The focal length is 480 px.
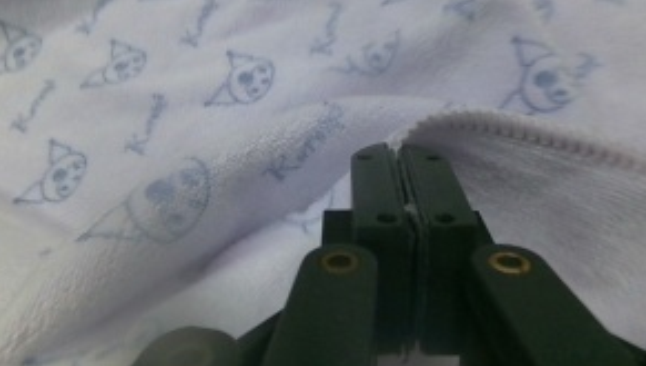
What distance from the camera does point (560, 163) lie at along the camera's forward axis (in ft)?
0.351

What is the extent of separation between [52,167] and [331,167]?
117 millimetres

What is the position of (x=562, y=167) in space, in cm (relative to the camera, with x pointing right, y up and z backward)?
(5.5, 0.4, -10.7)

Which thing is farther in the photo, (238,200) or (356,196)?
(238,200)

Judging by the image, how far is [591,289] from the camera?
109 millimetres

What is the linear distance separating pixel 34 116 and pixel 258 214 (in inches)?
4.95

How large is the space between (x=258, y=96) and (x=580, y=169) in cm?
11.7

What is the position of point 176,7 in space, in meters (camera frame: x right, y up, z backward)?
(-0.064, 0.077, -0.212)

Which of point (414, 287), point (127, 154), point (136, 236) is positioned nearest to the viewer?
point (414, 287)

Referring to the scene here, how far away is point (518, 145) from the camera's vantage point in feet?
0.358

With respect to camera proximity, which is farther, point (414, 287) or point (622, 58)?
point (622, 58)

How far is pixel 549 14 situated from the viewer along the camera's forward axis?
0.530ft

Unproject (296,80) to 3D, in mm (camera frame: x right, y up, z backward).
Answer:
(-10, 39, -181)

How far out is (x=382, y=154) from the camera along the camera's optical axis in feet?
0.337

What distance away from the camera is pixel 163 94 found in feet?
0.633

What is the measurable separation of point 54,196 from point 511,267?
6.70 inches

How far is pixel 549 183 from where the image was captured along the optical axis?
0.360ft

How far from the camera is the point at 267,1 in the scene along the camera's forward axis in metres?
0.199

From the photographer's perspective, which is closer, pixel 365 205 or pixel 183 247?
pixel 365 205

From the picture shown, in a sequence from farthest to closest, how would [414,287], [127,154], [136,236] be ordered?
[127,154]
[136,236]
[414,287]

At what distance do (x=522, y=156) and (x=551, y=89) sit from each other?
0.152 feet

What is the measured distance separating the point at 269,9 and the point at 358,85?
5.7cm

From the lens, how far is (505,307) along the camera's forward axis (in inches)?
2.38
